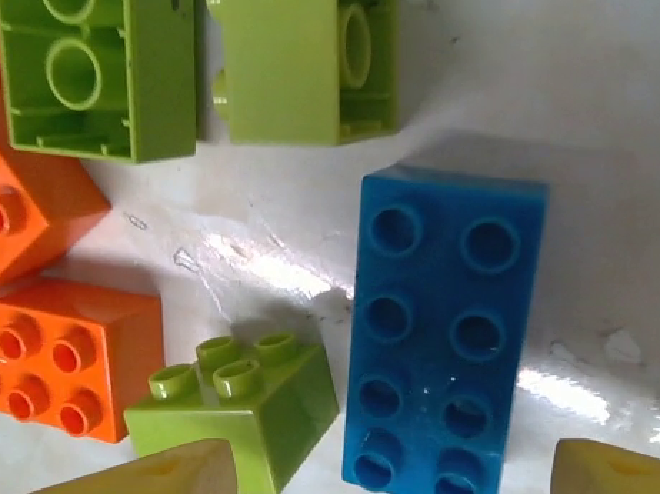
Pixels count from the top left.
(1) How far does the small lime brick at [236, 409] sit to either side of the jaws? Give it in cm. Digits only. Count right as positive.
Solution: -2.9
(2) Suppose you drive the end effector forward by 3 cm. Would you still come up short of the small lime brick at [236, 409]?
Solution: Nope.
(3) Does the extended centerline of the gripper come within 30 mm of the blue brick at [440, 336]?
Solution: Yep.
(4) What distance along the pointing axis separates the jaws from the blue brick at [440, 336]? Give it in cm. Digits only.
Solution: 1.5
